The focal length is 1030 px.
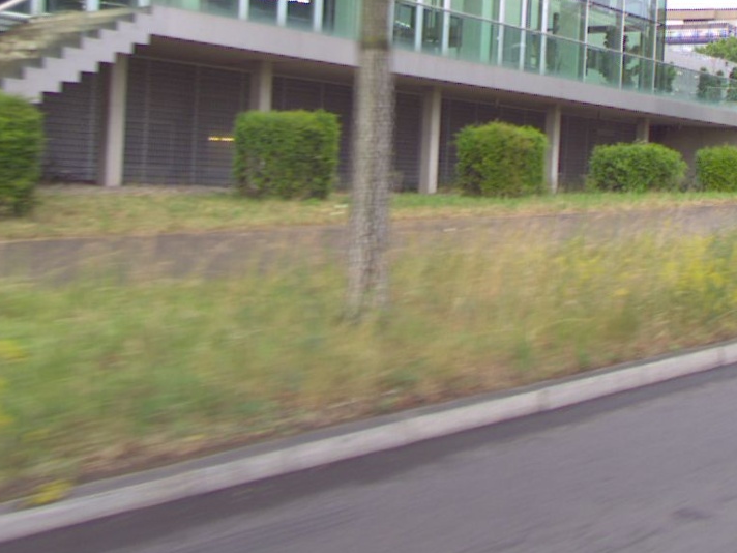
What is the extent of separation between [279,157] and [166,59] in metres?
5.71

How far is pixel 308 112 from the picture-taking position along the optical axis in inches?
936

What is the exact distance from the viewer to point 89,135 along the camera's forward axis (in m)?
19.3

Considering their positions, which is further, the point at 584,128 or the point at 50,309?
the point at 584,128

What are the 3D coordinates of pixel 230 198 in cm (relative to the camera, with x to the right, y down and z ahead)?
(-215, -118, 1598)

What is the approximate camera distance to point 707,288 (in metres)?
8.60

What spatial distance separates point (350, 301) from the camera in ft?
24.2

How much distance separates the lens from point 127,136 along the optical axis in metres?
20.1

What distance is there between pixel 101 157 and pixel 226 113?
191 inches

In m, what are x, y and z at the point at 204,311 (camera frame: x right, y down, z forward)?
(-1.06, 0.21, 6.72)

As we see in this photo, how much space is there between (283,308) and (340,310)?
43cm

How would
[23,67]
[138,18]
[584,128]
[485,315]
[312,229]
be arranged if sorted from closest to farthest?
1. [485,315]
2. [312,229]
3. [23,67]
4. [138,18]
5. [584,128]

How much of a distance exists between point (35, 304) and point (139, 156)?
13.6 metres

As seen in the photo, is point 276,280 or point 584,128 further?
point 584,128

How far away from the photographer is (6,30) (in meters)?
17.3

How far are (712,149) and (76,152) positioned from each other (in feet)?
61.3

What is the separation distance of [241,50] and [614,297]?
473 inches

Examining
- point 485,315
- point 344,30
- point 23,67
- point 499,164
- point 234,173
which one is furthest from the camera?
point 499,164

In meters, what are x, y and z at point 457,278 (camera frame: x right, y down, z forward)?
(0.75, 0.00, 8.74)

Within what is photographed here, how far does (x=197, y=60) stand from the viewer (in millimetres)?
20945

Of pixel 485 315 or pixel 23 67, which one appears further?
pixel 23 67

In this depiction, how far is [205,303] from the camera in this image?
23.4 feet

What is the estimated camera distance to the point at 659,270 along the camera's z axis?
32.2 ft
